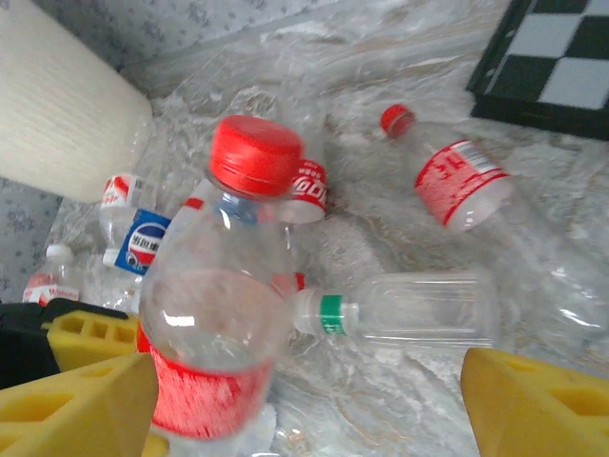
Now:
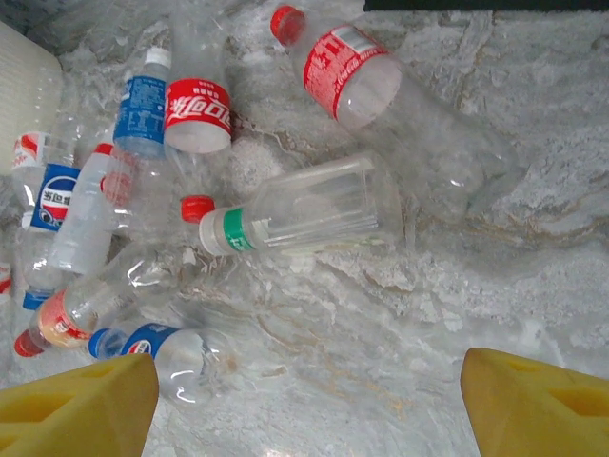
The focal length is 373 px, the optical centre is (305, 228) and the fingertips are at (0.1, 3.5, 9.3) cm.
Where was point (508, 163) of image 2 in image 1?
out of view
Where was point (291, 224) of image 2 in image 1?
[392, 324]
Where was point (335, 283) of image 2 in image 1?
[423, 382]
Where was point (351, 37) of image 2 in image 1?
[472, 154]
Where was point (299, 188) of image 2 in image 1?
[405, 291]
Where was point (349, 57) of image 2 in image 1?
[471, 175]
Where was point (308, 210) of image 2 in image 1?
[411, 314]
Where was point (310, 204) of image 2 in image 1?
[414, 309]
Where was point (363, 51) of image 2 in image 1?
[485, 172]
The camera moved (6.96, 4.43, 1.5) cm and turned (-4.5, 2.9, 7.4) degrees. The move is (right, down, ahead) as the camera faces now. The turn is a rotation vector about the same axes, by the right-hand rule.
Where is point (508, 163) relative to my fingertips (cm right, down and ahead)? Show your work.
Match in image 1: out of view, so can't triangulate
Estimated depth ≈ 21.4 cm
Right of the camera ≈ 11.8 cm
Down from the camera ≈ -3.8 cm
From the fingertips = (right, down, depth) - fingertips = (11.8, -3.8, 21.4) - (0.1, 3.5, 9.3) = (11.7, -7.3, 12.1) cm
If I closed now, would that point be between the fingertips? no
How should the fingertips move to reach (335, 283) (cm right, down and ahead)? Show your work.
Match in image 1: (423, 382)
Lens distortion: small
Without the rotation = (423, 382) rotated by (4.5, -2.9, -7.4) degrees = (416, 332)
Parallax in x = 416 - 335 = 81 px
Pixels from centre = 416 - 305 = 111 px
Depth = (focal length × move right - pixels from centre × move ahead) / parallax = (373 × 6.96 - 111 × 1.5) / 81 = (2596.08 - 166.5) / 81 = 2429.58 / 81 = 30.0 cm
Right of the camera = (x - centre x) × depth / focal length = (335 - 305) × 30.0 / 373 = 2.4 cm
Down from the camera = (y - centre y) × depth / focal length = (283 - 228) × 30.0 / 373 = 4.4 cm
From the fingertips = (right, down, depth) - fingertips = (2.4, 4.4, 30.0) - (0.1, 3.5, 9.3) = (2.3, 0.9, 20.7) cm
If I closed now, would that point be between the fingertips? no
